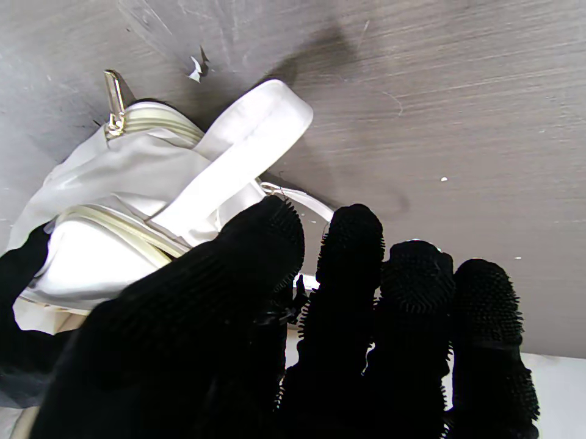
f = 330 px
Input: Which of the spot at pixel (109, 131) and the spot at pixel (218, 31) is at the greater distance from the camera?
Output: That's the spot at pixel (109, 131).
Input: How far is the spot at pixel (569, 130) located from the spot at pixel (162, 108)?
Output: roughly 24.8 centimetres
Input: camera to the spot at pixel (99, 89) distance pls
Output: Its depth is about 23.9 centimetres.
